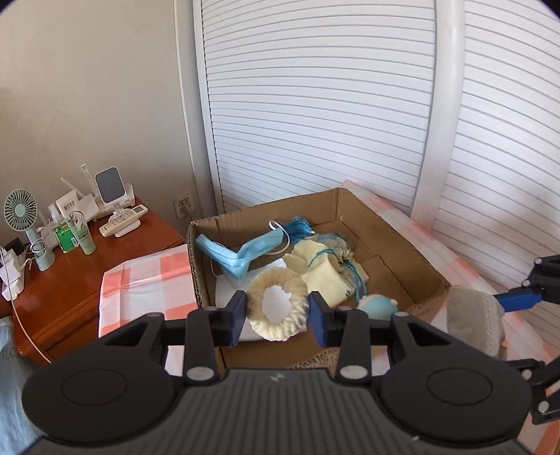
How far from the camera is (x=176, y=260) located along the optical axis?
40.2 centimetres

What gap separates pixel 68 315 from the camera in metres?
0.373

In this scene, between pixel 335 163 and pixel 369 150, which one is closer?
pixel 369 150

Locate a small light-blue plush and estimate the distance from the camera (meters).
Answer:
(378, 305), 0.252 meters

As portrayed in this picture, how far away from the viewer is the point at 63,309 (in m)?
0.374

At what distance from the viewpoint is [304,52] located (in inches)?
19.33

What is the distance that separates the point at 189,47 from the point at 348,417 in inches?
39.20

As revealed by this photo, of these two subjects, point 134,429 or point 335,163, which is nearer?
point 134,429

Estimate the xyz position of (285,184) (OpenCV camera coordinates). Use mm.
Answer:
(24, -148, 760)

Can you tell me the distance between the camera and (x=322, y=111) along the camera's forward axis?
21.63 inches

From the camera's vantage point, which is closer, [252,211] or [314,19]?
[252,211]

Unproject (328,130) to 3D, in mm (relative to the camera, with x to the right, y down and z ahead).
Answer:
(121, -244, 569)

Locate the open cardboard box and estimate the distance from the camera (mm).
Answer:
[350,198], 403 mm

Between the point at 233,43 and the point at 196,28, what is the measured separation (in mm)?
207

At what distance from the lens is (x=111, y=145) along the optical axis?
0.682 metres

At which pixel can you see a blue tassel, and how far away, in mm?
(299, 228), 420 mm

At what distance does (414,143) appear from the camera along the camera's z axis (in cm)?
44.0

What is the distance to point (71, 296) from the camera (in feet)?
1.318

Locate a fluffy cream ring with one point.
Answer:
(277, 308)

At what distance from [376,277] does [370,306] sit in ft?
0.287

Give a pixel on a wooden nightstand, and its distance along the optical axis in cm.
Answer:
(88, 277), 44.8 cm

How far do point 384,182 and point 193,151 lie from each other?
0.699 metres
